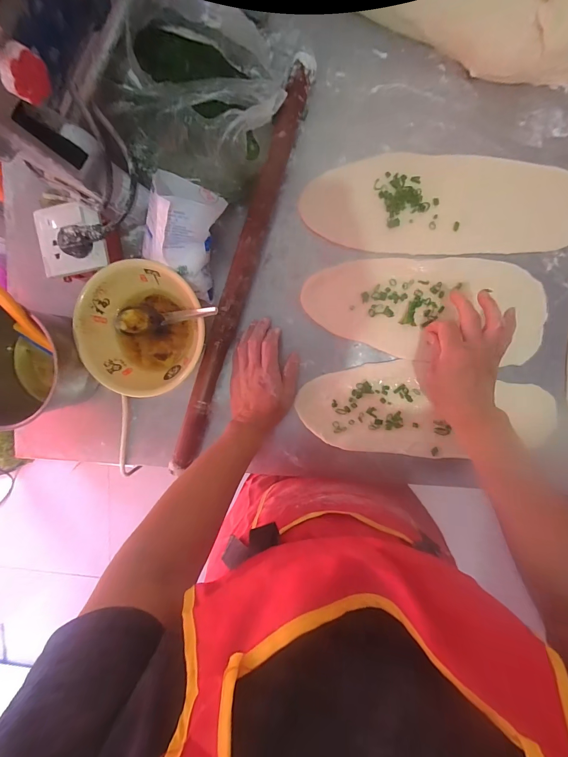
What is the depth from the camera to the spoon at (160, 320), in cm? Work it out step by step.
Opposite edges: (115, 323), (218, 309)
Real size parallel to the image plane: about 14.0 cm
Size in the image = sqrt((218 - 115)^2 + (323 - 309)^2) = 104 px
Focal length: about 330 px
Distance = focal length * real size / size in the image = 330 * 14.0 / 104 = 44.4 cm
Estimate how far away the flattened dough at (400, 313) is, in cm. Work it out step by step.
Opposite edges: (300, 297), (547, 316)
Real size parallel to the image plane: about 32.9 cm
Size in the image = sqrt((547 - 300)^2 + (316 - 297)^2) = 248 px
Distance = focal length * real size / size in the image = 330 * 32.9 / 248 = 43.8 cm
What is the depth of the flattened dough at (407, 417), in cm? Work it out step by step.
Opposite edges: (296, 397), (556, 422)
Real size parallel to the image plane: about 35.3 cm
Size in the image = sqrt((556 - 296)^2 + (422 - 397)^2) = 261 px
Distance = focal length * real size / size in the image = 330 * 35.3 / 261 = 44.6 cm
